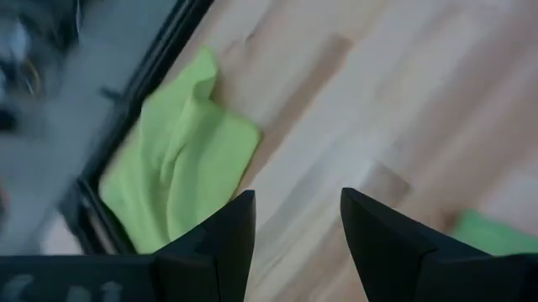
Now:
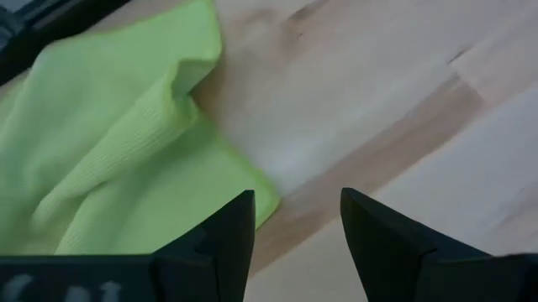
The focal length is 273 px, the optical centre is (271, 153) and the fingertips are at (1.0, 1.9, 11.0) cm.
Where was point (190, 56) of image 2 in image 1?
[203, 79]
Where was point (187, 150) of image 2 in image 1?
[214, 124]
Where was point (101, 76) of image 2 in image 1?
[168, 106]
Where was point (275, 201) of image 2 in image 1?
[259, 134]
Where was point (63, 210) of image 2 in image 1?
[169, 170]
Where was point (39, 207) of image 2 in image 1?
[161, 171]
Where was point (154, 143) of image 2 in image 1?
[191, 127]
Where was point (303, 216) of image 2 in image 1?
[273, 136]
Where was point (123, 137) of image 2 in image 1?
[181, 125]
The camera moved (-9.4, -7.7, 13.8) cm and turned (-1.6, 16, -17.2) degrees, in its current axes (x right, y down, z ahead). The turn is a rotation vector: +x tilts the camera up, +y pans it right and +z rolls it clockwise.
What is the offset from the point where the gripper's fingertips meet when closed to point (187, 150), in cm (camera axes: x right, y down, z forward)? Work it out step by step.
Same point in image 1: (214, 124)
Lens distortion: small
With the camera's turn undone = (214, 124) rotated by (1.6, -16, 17.2) degrees = (142, 84)
Shift in y = 84 - 150 = -66 px
Pixels from centre = 84 - 153 = -69 px
Depth = (focal length · move down - pixels from centre · move ahead) / shift = (273 · (-7.7) - (-69) · 13.8) / (-66) = (-2102.1 - (-952.2)) / (-66) = -1149.9 / (-66) = 17.4 cm
Right of the camera = (x - centre x) · depth / focal length = (187 - 271) · 17.4 / 273 = -5.4 cm
Down from the camera = (y - centre y) · depth / focal length = (150 - 153) · 17.4 / 273 = -0.2 cm
Offset = (right, down, depth) - fingertips = (-5.4, -0.2, 17.4) - (1.0, 1.9, 11.0) = (-6.4, -2.1, 6.4) cm
Between the fingers? no
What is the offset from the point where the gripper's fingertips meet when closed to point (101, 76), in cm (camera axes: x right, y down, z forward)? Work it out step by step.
Same point in image 1: (168, 106)
Lens distortion: small
With the camera's turn undone = (168, 106) rotated by (1.6, -16, 17.2) degrees = (92, 45)
Shift in y = 45 - 76 = -31 px
Pixels from centre = 45 - 153 = -108 px
Depth = (focal length · move down - pixels from centre · move ahead) / shift = (273 · (-7.7) - (-108) · 13.8) / (-31) = (-2102.1 - (-1490.4)) / (-31) = -611.7 / (-31) = 19.7 cm
Right of the camera = (x - centre x) · depth / focal length = (101 - 271) · 19.7 / 273 = -12.3 cm
Down from the camera = (y - centre y) · depth / focal length = (76 - 153) · 19.7 / 273 = -5.6 cm
Offset = (right, down, depth) - fingertips = (-12.3, -5.6, 19.7) - (1.0, 1.9, 11.0) = (-13.3, -7.5, 8.7) cm
Between the fingers? no
